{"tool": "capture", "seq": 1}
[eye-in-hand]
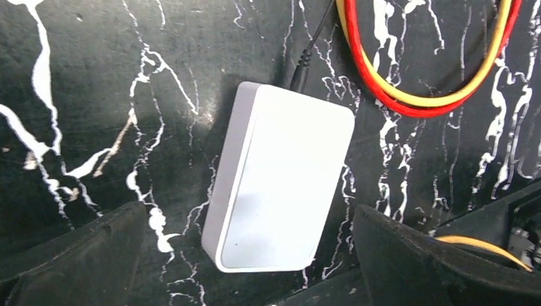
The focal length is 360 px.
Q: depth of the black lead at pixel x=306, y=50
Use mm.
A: approximately 193mm
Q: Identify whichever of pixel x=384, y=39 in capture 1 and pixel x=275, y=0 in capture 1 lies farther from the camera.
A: pixel x=384, y=39 in capture 1
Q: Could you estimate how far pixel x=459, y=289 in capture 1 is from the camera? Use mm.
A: approximately 74mm
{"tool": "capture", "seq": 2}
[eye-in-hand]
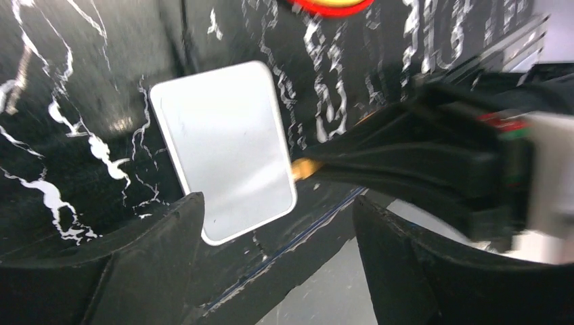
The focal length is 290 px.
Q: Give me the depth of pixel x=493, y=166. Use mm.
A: approximately 131mm
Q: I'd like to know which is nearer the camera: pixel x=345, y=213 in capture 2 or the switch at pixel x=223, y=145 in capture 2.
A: the switch at pixel x=223, y=145 in capture 2
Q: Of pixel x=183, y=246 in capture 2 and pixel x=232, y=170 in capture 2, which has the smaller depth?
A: pixel x=183, y=246 in capture 2
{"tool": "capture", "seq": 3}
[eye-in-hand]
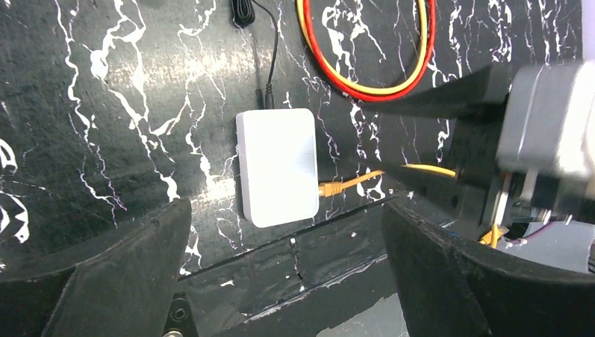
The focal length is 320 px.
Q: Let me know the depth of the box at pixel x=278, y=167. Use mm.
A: approximately 289mm
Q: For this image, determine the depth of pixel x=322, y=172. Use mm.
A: approximately 341mm
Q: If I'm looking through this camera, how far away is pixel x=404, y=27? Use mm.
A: approximately 378mm
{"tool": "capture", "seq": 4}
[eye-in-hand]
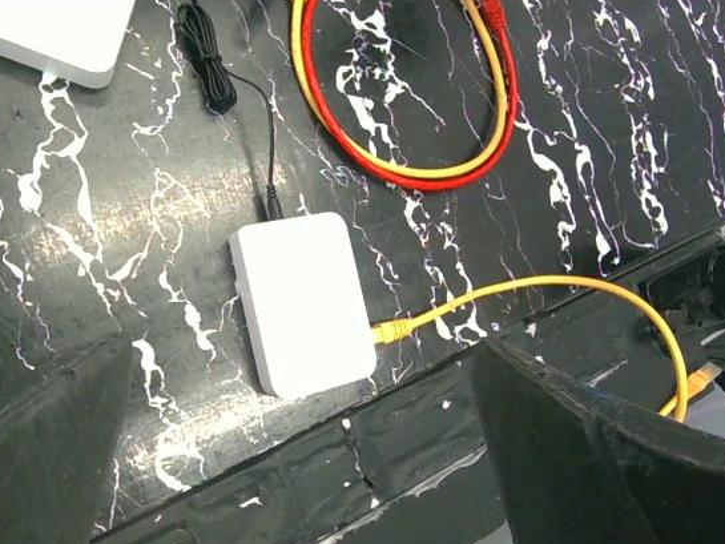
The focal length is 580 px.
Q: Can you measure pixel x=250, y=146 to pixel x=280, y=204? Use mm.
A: approximately 40mm
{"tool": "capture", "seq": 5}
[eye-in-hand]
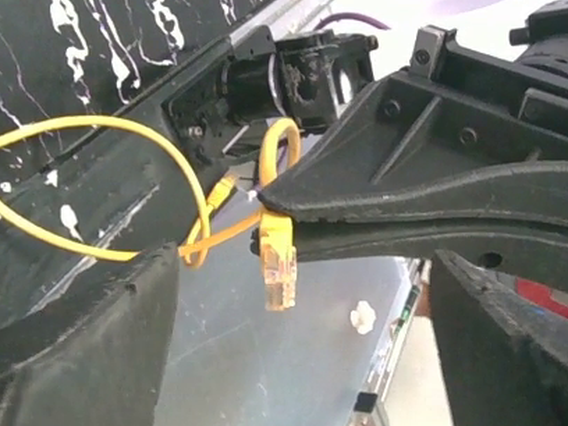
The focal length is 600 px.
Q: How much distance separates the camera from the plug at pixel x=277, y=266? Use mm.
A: approximately 174mm
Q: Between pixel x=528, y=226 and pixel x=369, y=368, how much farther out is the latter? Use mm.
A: approximately 661mm
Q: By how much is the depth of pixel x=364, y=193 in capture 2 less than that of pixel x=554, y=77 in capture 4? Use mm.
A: 160mm
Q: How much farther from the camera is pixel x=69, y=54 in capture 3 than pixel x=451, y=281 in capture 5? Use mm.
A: 105mm
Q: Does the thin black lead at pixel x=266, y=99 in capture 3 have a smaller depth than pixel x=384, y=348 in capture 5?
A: yes
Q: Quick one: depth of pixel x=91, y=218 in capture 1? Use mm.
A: approximately 170mm
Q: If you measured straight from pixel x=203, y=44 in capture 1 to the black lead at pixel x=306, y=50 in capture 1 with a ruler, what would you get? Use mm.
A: approximately 54mm
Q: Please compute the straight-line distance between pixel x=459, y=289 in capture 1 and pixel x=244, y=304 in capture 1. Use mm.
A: approximately 187mm
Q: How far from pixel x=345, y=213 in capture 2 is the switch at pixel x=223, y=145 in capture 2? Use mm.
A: approximately 186mm
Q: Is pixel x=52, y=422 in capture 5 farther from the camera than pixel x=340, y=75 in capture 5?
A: no
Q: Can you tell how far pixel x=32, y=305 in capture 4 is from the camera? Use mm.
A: approximately 288mm
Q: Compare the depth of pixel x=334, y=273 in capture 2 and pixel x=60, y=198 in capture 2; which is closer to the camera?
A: pixel x=60, y=198 in capture 2
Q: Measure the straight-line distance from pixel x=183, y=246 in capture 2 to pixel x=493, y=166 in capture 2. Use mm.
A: approximately 141mm
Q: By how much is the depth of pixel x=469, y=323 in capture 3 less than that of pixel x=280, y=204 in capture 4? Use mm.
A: 285mm
